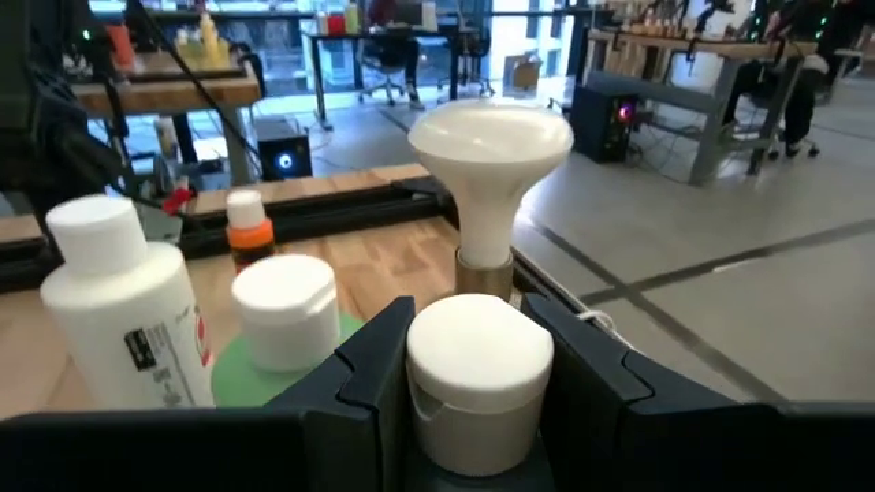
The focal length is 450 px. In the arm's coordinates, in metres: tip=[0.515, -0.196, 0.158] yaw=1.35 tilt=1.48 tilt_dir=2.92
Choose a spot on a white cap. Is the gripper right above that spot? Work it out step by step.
White cap: pixel (96, 227)
Going straight down, the gripper lands: below the picture
Gap right in the picture ≈ -0.135 m
Gap up in the picture ≈ 0.057 m
Picture right, in the arm's axes = (cos(yaw), sin(yaw)) = (cos(1.35), sin(1.35)) = (0.219, 0.976)
Picture up, in the arm's axes = (-sin(yaw), cos(yaw)) = (-0.976, 0.219)
Move = gap right × picture right + gap up × picture up = -0.135 × (0.219, 0.976) + 0.057 × (-0.976, 0.219) = (-0.085, -0.119) m
New position = tip + move = (0.515, -0.196) + (-0.085, -0.119) = (0.430, -0.315) m
Distance to move = √((-0.085)² + (-0.119)²) = 0.146 m
Lined up (within 0.02 m)? 0.146 ≥ 0.02, so no
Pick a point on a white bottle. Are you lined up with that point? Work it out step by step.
White bottle: pixel (116, 294)
Going straight down, the gripper lands: below the picture
Gap right in the picture ≈ -0.131 m
Gap up in the picture ≈ 0.050 m
Picture right, in the arm's axes = (cos(yaw), sin(yaw)) = (cos(1.35), sin(1.35)) = (0.219, 0.976)
Picture up, in the arm's axes = (-sin(yaw), cos(yaw)) = (-0.976, 0.219)
Move = gap right × picture right + gap up × picture up = -0.131 × (0.219, 0.976) + 0.050 × (-0.976, 0.219) = (-0.077, -0.117) m
New position = tip + move = (0.515, -0.196) + (-0.077, -0.117) = (0.438, -0.313) m
Distance to move = √((-0.077)² + (-0.117)²) = 0.140 m
Lined up (within 0.02 m)? 0.140 ≥ 0.02, so no
